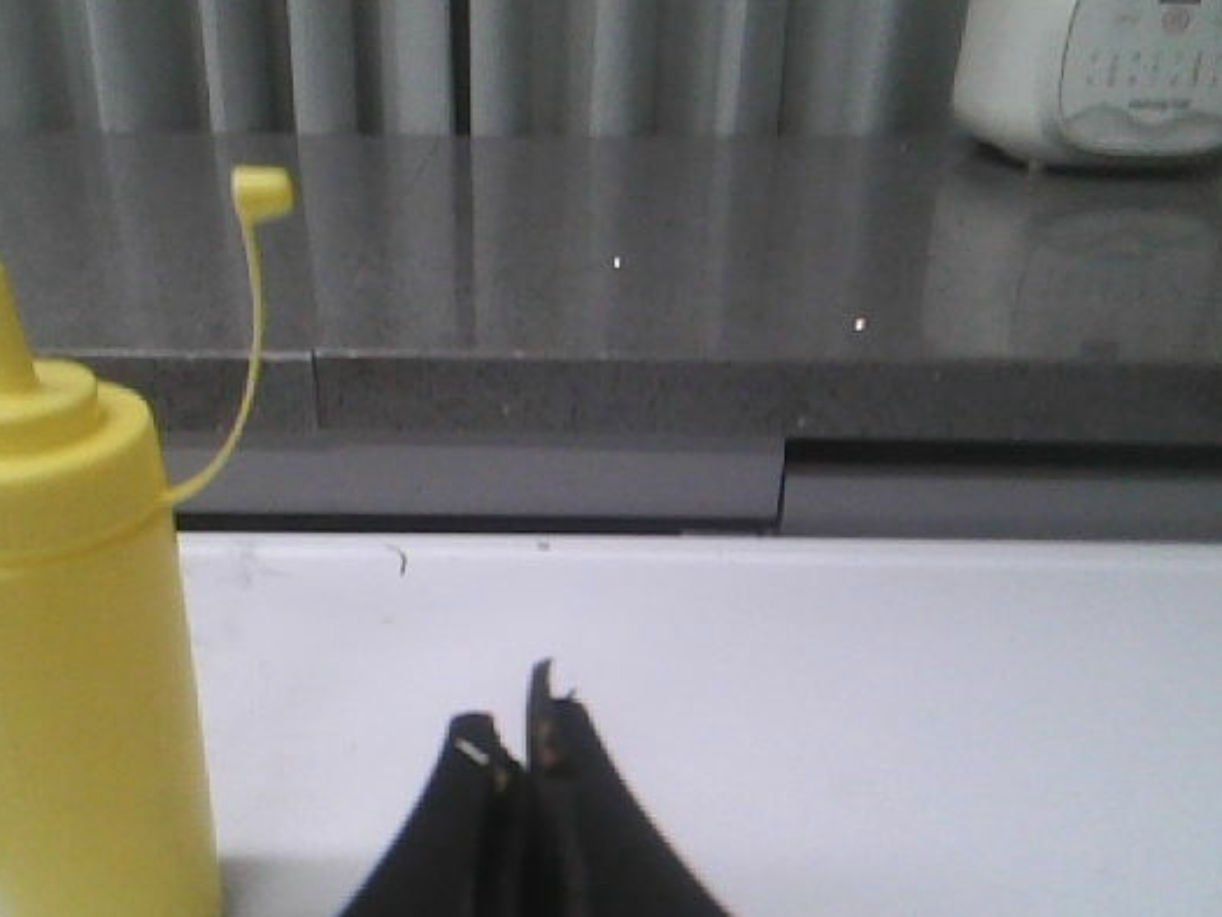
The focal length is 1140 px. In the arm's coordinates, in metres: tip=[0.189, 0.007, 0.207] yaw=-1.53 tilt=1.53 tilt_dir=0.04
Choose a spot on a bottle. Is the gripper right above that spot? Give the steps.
Bottle: pixel (29, 489)
Going straight down, the gripper lands: below the image
Error right in the image ≈ -0.110 m
Error up in the image ≈ 0.143 m
Image right, in the arm's axes = (cos(yaw), sin(yaw)) = (cos(-1.53), sin(-1.53)) = (0.041, -0.999)
Image up, in the arm's axes = (-sin(yaw), cos(yaw)) = (0.999, 0.041)
Move = error right * image right + error up * image up = -0.110 * (0.041, -0.999) + 0.143 * (0.999, 0.041) = (0.138, 0.116) m
Target = tip + move = (0.189, 0.007) + (0.138, 0.116) = (0.327, 0.123) m
Length of the move = sqrt(0.138^2 + 0.116^2) = 0.180 m
Lined up (within 0.02 m)? 0.180 >= 0.02, so no
